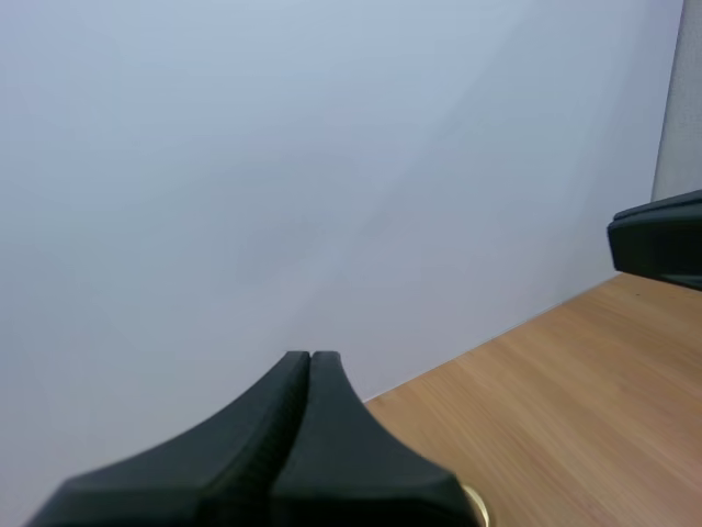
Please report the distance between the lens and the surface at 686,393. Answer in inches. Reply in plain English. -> From the lens, the surface at 686,393 is about 20.2 inches away.
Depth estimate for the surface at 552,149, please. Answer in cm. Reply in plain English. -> From the lens, the surface at 552,149 is about 55.4 centimetres away.
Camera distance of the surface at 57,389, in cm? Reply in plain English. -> The z-distance from the camera to the surface at 57,389 is 40.4 centimetres.
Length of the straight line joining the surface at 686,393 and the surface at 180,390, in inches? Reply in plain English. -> As the crow flies, the surface at 686,393 to the surface at 180,390 is 23.4 inches.
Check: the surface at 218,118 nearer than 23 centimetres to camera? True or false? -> False
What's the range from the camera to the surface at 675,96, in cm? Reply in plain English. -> The surface at 675,96 is at a depth of 60.7 centimetres.
